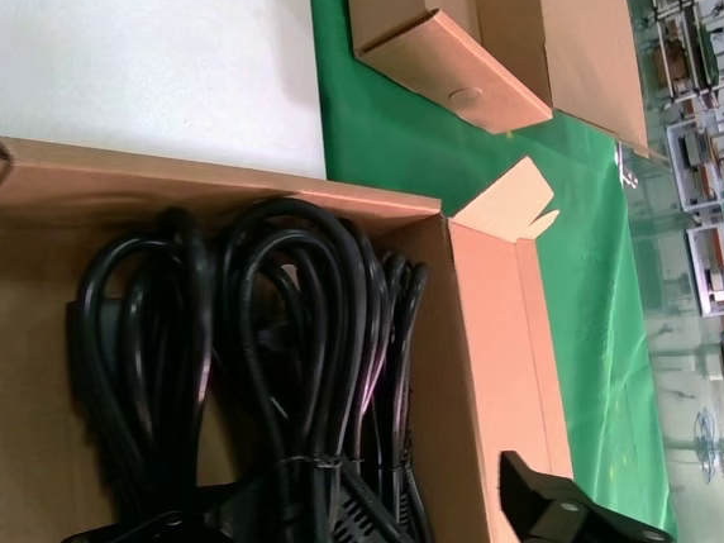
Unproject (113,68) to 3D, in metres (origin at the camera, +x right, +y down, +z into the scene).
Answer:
(-0.090, -0.073, 0.182)

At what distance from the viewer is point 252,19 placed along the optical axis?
23.6cm

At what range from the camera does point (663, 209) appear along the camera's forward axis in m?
4.38

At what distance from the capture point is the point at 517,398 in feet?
1.09

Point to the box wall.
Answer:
(489, 394)

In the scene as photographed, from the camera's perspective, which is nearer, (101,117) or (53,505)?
(53,505)

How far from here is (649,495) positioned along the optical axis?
0.60 meters

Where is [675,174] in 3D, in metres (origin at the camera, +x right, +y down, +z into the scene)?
(3.213, -1.001, 4.966)

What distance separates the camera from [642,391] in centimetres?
63.8

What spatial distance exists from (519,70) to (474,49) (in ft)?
0.35

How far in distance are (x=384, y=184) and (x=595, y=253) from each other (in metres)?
0.39

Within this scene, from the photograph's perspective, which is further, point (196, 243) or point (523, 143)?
point (523, 143)

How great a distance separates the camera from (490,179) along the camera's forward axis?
1.310 ft

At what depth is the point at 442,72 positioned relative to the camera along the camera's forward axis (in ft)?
1.00

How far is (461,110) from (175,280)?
0.901ft

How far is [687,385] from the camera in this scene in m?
4.00

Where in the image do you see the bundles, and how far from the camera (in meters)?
(298, 381), 0.169 meters

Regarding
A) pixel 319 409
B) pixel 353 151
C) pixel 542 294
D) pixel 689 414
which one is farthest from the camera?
pixel 689 414

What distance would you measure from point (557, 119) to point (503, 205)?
31.0 cm
